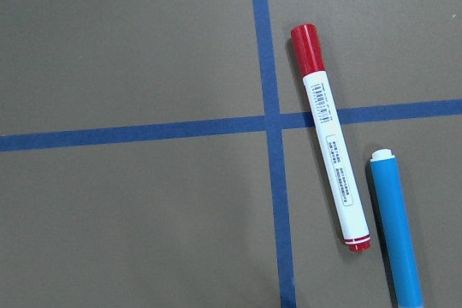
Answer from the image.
1. If x were measured rightward from the left edge, which of the red cap at (306, 42) and the image centre would have the higher x, the centre or the object?
1: the centre
2: the object
2
2. Name the side of the blue pen at (384, 167) where the red cap at (306, 42) is, left or right.
1: right
2: left
2
3. Which of the blue pen at (384, 167) or the red cap at (306, 42) leaves more empty space between itself and the bottom of the image?
1: the red cap
2: the blue pen
1
